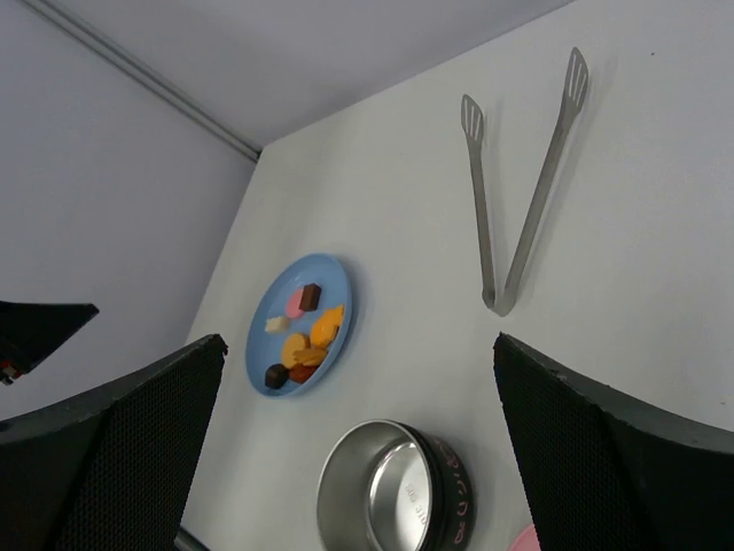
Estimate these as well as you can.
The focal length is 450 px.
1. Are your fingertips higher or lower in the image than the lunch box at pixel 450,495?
Higher.
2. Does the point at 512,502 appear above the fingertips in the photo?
No.
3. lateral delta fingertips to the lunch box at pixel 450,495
Right 6.5 cm.
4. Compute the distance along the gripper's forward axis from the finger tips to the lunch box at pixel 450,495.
0.9 cm.
